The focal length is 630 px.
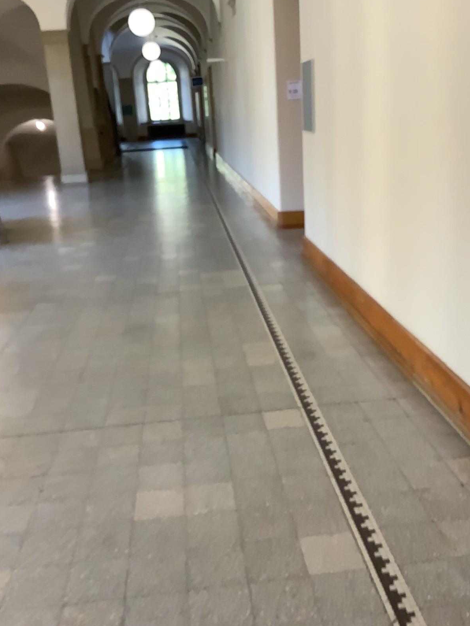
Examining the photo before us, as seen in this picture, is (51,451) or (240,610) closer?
(240,610)

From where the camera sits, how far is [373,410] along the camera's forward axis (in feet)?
10.4

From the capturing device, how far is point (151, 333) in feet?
14.6

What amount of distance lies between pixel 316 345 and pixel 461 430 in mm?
1351

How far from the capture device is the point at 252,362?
3862mm

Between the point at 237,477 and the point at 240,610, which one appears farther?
the point at 237,477

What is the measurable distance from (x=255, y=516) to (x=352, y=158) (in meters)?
2.80

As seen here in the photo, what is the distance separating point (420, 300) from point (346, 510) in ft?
4.60

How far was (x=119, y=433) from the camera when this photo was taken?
311 centimetres

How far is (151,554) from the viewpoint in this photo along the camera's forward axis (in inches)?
88.8

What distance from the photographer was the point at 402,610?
1.92 meters

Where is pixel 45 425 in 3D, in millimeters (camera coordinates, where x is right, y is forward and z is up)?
(-967, 3228, -570)

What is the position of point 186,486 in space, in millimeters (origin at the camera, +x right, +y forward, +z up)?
(-200, 2644, -726)

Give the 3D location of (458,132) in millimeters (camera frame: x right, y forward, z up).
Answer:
(967, 2720, 780)

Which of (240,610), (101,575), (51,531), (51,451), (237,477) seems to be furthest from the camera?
(51,451)

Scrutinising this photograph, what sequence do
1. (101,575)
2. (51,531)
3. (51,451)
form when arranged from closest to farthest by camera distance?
(101,575) → (51,531) → (51,451)

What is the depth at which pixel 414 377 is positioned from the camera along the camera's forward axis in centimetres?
340

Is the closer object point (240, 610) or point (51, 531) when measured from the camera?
point (240, 610)

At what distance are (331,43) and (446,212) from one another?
2396 mm

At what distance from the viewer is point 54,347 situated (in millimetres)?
4281

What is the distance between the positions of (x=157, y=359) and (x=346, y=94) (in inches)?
89.5

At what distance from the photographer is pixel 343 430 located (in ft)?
9.84

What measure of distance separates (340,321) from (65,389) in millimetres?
1967
